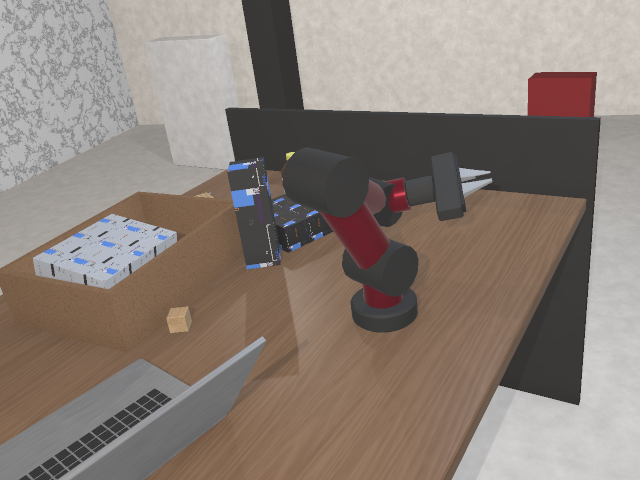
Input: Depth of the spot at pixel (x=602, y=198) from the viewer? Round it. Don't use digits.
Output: two hundred eighty-seven centimetres
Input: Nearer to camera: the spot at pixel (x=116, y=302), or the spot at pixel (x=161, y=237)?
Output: the spot at pixel (x=116, y=302)
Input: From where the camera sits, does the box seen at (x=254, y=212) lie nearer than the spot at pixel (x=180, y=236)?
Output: yes
